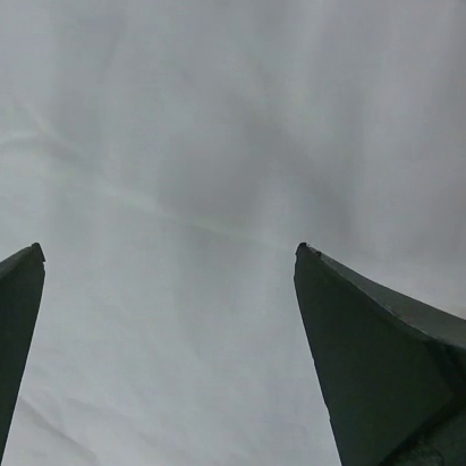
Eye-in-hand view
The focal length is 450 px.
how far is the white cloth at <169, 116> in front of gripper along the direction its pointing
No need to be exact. Looks like 9 centimeters.
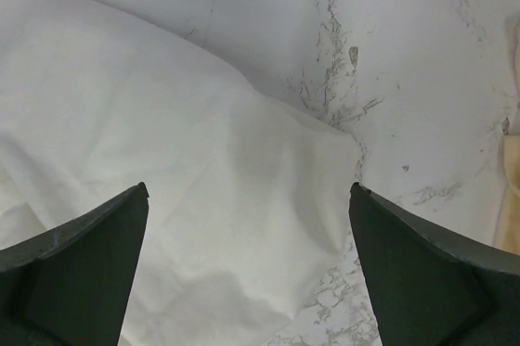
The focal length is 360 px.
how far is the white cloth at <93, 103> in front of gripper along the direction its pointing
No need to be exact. Looks like 10 centimeters.
